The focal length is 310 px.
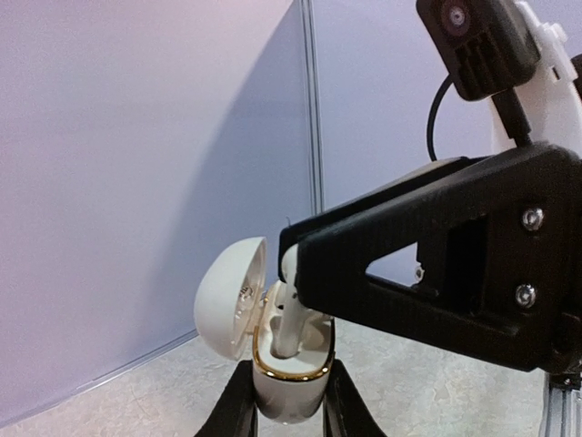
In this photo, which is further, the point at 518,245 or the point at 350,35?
the point at 350,35

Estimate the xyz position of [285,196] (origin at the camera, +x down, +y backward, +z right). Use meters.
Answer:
(-0.051, -0.899, -0.007)

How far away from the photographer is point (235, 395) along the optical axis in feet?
0.234

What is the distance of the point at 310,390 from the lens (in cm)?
7.0

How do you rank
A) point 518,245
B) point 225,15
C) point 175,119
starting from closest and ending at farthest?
1. point 518,245
2. point 175,119
3. point 225,15

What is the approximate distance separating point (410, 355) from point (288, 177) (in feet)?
1.903

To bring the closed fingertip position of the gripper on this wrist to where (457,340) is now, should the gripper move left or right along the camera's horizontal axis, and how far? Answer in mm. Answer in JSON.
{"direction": "right", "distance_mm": 41}

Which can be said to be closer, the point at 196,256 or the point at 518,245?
the point at 518,245

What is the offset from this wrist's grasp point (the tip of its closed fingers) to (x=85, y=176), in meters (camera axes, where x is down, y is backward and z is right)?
(-0.120, -0.380, -0.365)

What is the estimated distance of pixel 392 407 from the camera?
42.3cm

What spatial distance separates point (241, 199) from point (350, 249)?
0.720 m

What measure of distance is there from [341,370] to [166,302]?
63.5cm

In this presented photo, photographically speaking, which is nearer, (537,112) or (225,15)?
(537,112)

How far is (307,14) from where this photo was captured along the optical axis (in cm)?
84.5

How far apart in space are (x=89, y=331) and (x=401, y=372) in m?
0.606

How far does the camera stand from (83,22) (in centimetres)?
40.3

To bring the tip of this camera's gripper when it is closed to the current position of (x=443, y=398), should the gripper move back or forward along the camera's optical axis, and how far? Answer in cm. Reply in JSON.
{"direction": "forward", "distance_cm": 32.6}

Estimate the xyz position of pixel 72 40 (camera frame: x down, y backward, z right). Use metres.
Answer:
(-0.309, -0.399, -0.386)

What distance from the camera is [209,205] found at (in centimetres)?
69.5

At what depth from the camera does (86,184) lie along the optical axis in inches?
18.73

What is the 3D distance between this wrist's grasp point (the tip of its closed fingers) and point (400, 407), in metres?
0.461

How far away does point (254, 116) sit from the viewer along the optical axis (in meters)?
0.766

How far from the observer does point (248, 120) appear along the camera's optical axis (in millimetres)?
752

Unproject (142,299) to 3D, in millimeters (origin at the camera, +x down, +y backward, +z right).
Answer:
(181, -584, -306)

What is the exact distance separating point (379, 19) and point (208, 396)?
979 millimetres

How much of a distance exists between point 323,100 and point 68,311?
87.4 cm

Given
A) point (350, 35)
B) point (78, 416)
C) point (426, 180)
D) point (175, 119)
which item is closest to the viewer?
point (426, 180)
